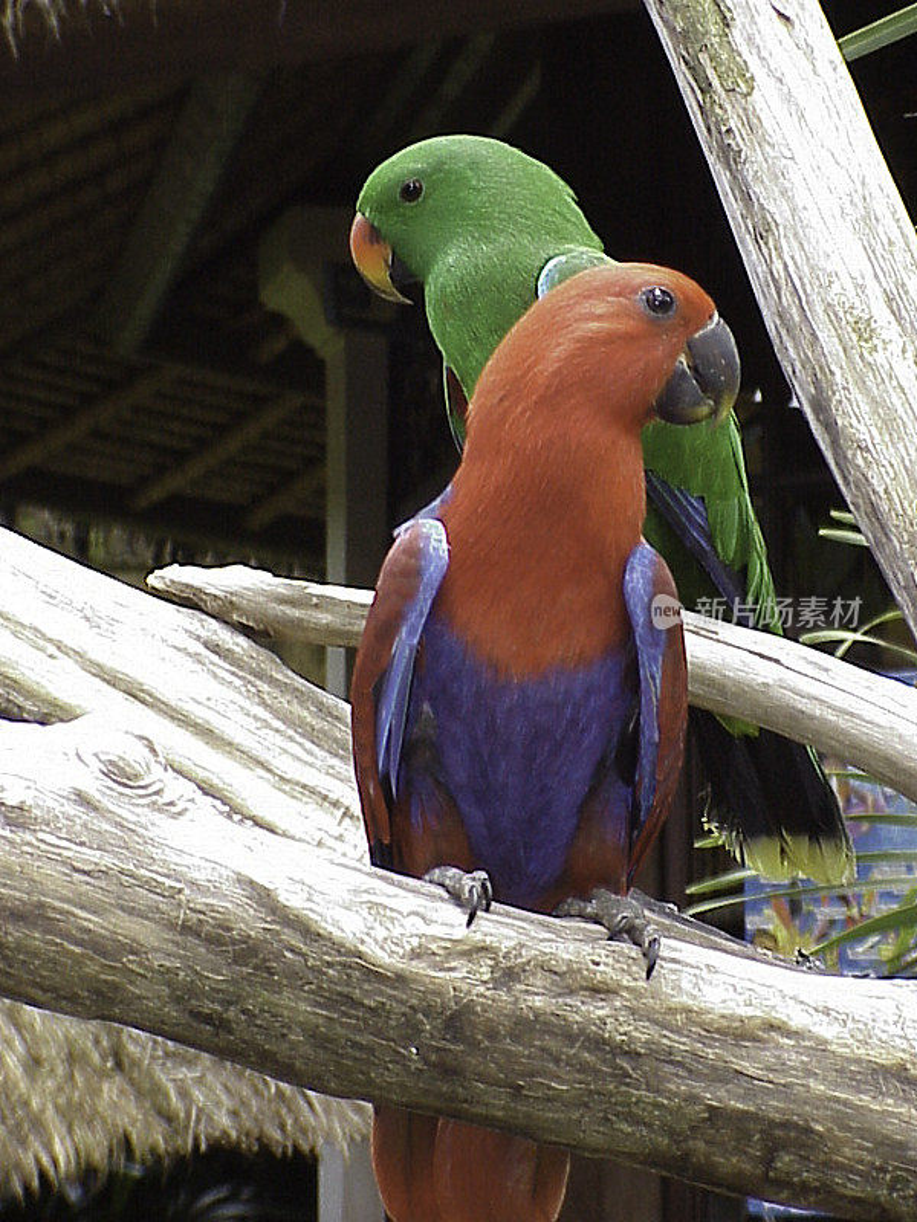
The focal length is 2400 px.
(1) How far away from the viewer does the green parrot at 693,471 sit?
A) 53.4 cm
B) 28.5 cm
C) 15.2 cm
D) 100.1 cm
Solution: D
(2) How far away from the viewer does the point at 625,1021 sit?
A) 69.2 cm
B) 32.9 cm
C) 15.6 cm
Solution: A
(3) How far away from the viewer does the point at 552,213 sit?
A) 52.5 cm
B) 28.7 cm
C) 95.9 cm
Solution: C
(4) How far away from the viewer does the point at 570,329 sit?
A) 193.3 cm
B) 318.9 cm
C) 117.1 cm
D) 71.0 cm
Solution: D
